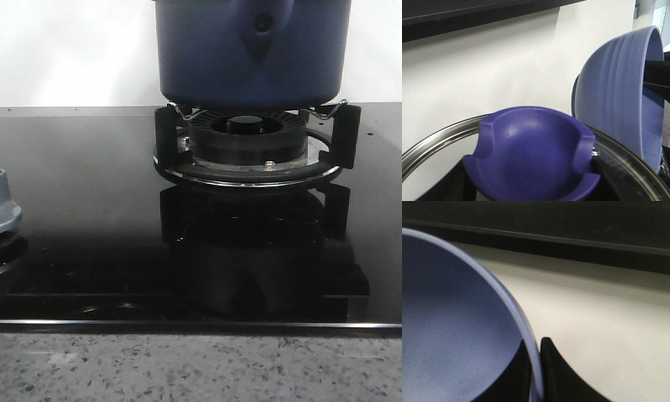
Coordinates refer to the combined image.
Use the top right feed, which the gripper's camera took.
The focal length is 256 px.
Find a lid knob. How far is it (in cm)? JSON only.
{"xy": [533, 162], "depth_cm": 11.6}
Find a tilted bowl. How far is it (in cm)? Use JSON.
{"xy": [617, 91], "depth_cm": 21.5}
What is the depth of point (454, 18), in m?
0.28
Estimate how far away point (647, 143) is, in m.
0.33
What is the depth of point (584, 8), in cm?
58.4
